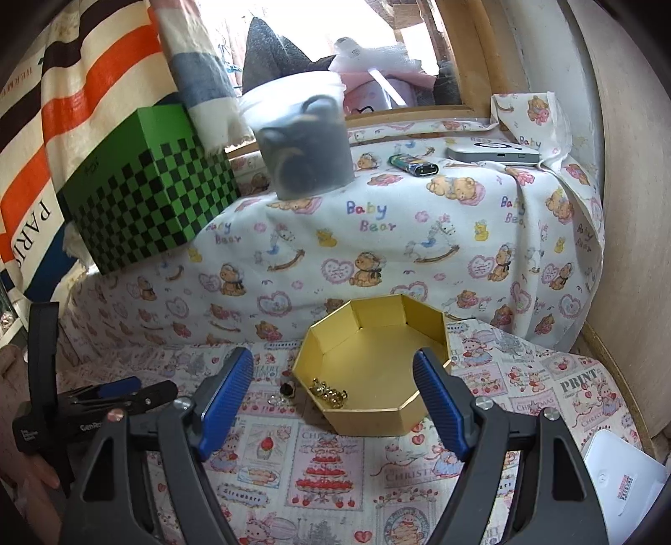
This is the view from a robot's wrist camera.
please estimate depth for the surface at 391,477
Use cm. 13.2
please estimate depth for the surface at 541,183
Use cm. 15.3
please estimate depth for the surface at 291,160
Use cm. 19.2
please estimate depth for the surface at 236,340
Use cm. 29.3
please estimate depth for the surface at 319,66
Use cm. 34.2
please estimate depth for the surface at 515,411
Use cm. 14.5
